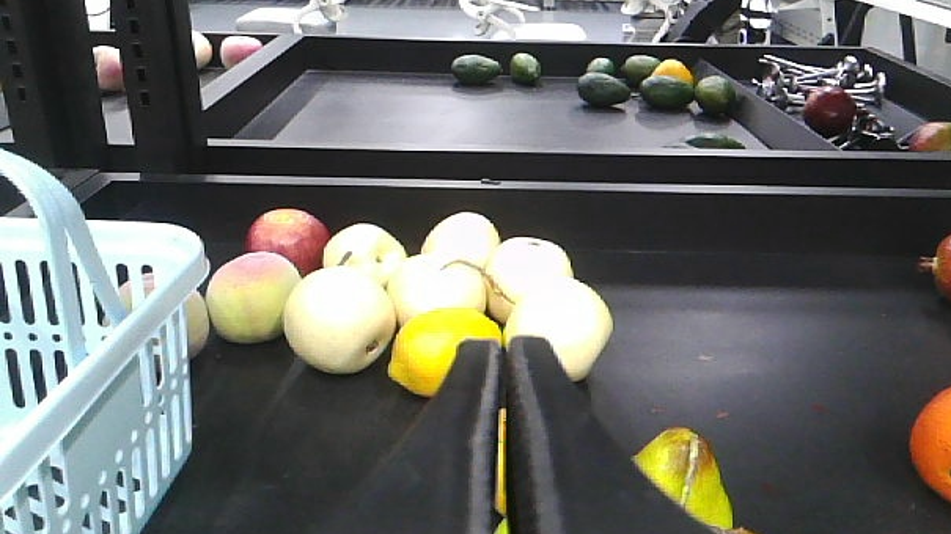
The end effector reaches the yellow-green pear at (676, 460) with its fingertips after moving 95 mm to the right, 203 mm down and 231 mm forward.
